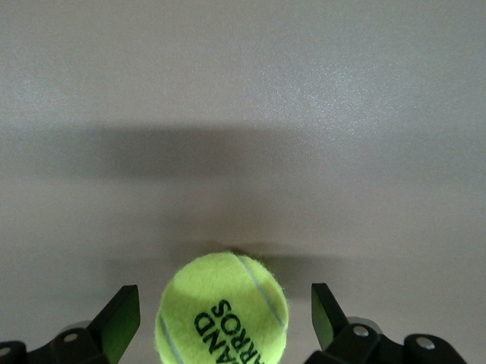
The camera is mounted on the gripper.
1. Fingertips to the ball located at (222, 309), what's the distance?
0.036 meters.
